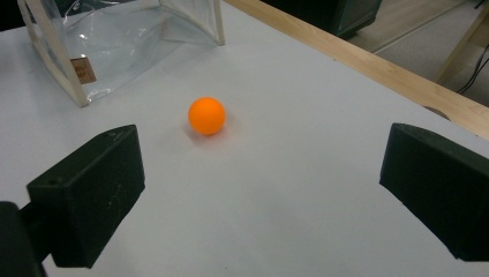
Jaw opening for the orange ping-pong ball (inches)?
1.5 inches
need distance the small tag at (80, 62) to the orange ping-pong ball at (205, 110)
I need it in inches.
6.2 inches
